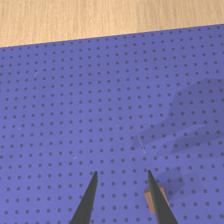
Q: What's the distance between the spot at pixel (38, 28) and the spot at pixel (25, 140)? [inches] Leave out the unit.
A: 52.6
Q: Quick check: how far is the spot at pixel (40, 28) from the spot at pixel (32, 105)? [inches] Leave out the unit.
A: 51.3
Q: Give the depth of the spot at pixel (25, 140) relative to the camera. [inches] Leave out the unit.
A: 9.8
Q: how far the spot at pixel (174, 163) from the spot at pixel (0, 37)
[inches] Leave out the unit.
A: 62.5
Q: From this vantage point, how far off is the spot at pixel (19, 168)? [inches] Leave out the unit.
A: 9.5
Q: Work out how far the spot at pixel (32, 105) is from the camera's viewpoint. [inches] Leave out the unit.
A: 10.2
